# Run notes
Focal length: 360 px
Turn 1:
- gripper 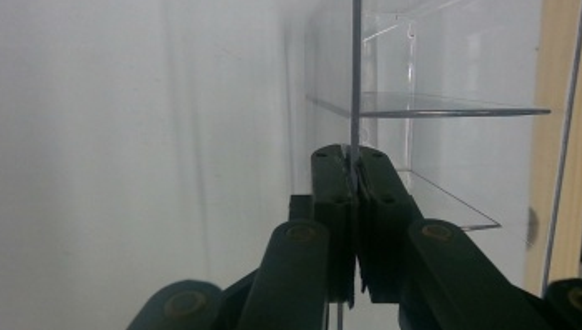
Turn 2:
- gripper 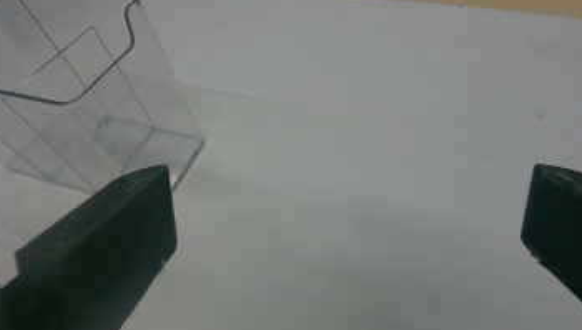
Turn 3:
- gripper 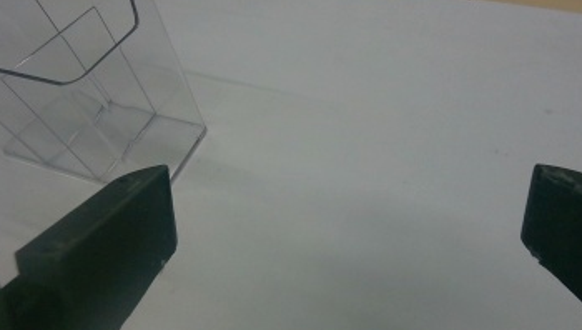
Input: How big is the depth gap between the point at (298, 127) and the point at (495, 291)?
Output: Looks like 7.2 centimeters.
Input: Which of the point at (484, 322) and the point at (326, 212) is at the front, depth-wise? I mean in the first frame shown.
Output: The point at (484, 322).
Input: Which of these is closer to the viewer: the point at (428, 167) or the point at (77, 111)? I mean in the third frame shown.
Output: It's the point at (77, 111).
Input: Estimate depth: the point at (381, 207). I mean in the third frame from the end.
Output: The point at (381, 207) sits about 7.5 centimeters away.
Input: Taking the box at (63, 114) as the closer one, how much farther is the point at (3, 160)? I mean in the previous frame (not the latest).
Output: 8.6 centimeters more distance.
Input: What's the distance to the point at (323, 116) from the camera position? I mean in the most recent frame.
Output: The point at (323, 116) sits about 23.6 centimeters away.
